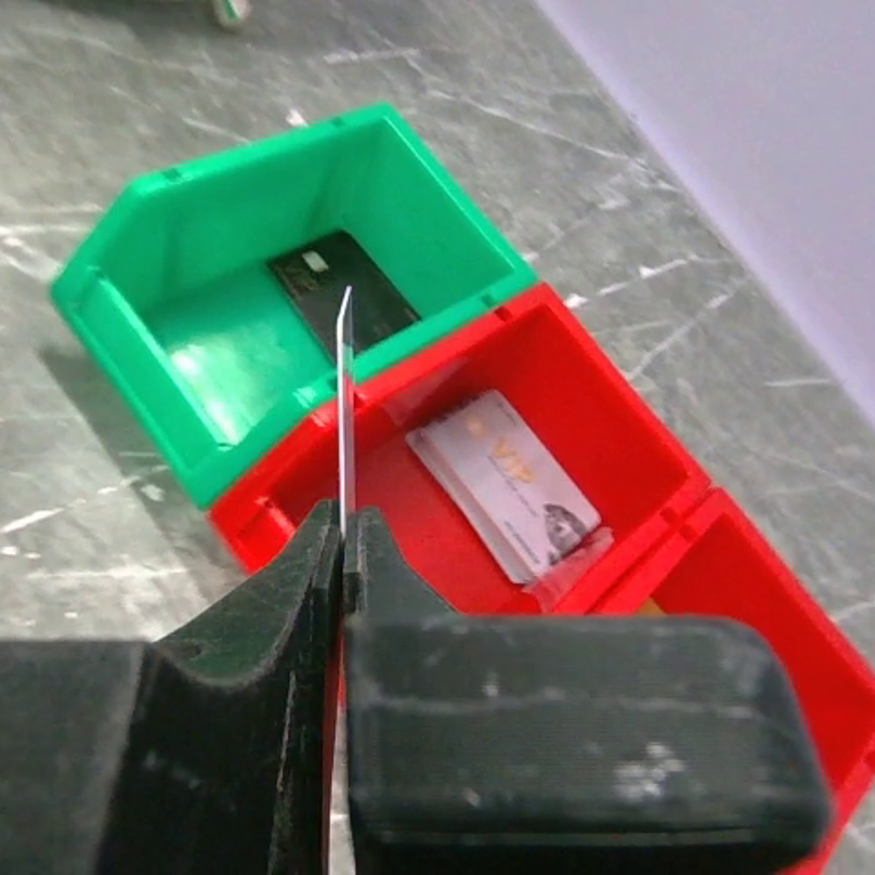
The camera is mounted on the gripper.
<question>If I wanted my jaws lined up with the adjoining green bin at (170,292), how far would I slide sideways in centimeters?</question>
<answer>9.9cm left</answer>
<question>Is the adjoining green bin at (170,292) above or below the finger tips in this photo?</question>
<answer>Above</answer>
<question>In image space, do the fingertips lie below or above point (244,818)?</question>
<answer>Above</answer>
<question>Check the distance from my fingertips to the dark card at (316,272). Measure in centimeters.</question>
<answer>25.9cm</answer>
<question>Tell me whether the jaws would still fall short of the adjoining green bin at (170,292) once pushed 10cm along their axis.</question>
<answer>Yes</answer>
